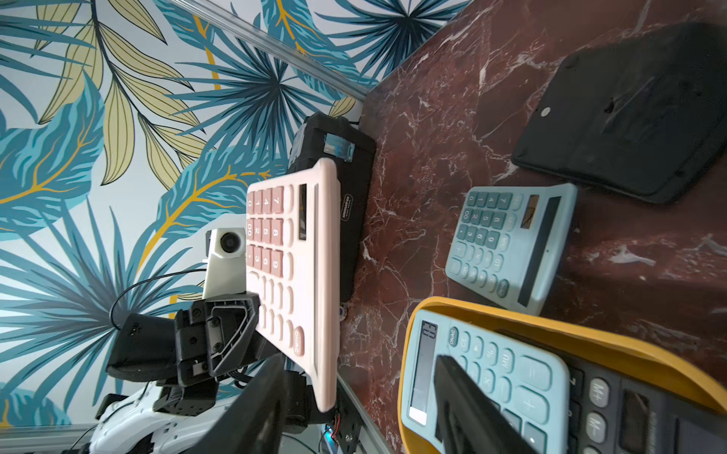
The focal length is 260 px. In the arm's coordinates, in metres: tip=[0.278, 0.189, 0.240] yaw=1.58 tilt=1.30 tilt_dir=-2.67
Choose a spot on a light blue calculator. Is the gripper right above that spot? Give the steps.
Light blue calculator: pixel (521, 375)
Going straight down, the gripper lands at: (596, 385)
Gap right in the picture ≈ -0.039 m
Gap up in the picture ≈ 0.007 m
Picture right, in the arm's axes = (cos(yaw), sin(yaw)) = (cos(1.58), sin(1.58)) = (-0.009, 1.000)
Picture up, in the arm's axes = (-sin(yaw), cos(yaw)) = (-1.000, -0.009)
Move = gap right × picture right + gap up × picture up = -0.039 × (-0.009, 1.000) + 0.007 × (-1.000, -0.009) = (-0.007, -0.039) m
New position = tip + move = (0.278, 0.189) + (-0.007, -0.039) = (0.271, 0.150) m
Length of the move = √((-0.007)² + (-0.039)²) = 0.040 m
Lined up (within 0.02 m)? 0.040 ≥ 0.02, so no
